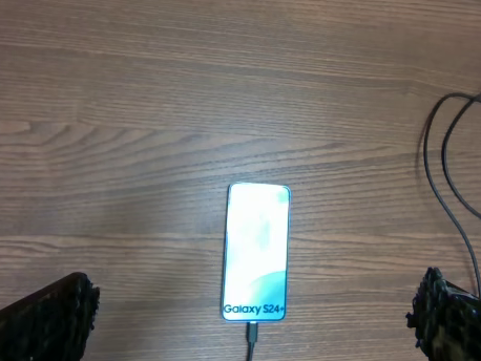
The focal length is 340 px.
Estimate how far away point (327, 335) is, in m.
0.415
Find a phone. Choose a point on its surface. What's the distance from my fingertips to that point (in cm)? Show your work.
Where the fingertips would meet: at (256, 293), depth ≈ 9.5 cm
Phone: at (257, 204), depth ≈ 41.1 cm
Ahead = object depth - fingertip depth = 41.1 - 9.5 = 31.6 cm
Right of the fingertips ≈ -0.2 cm
Down from the fingertips ≈ 0.4 cm
Distance = √(ahead² + right² + down²) = √(31.6² + (-0.2)² + 0.4²) = 31.6 cm
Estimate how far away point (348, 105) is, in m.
0.470
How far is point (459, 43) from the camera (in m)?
0.534
